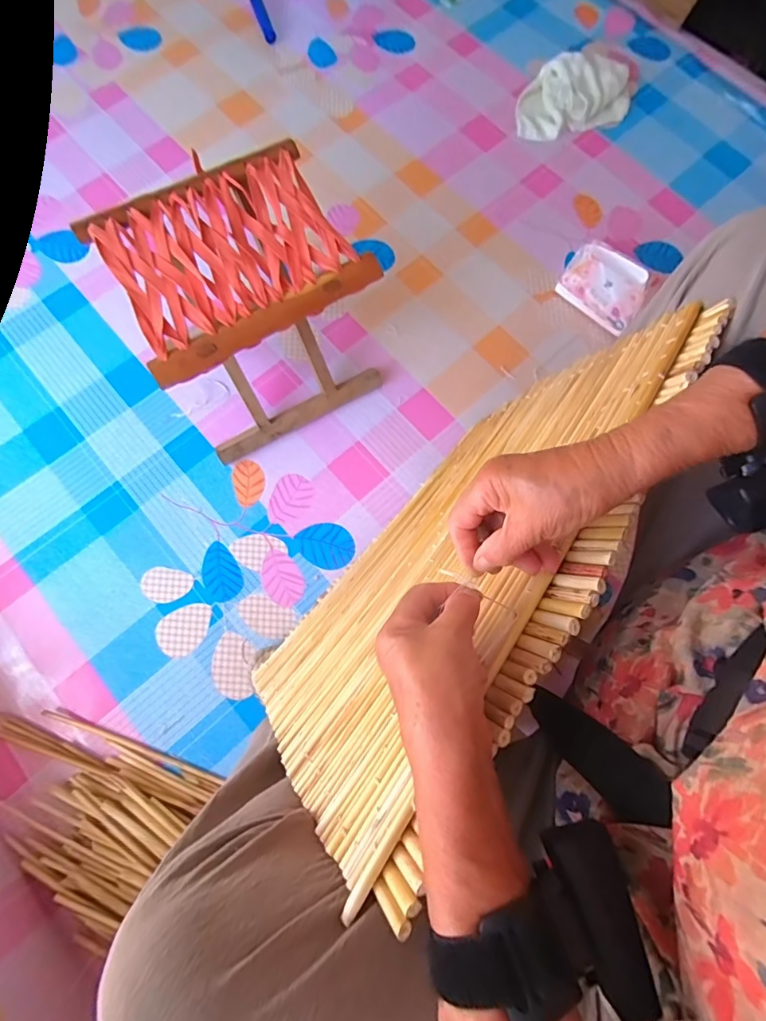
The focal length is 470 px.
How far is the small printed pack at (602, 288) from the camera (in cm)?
79.4
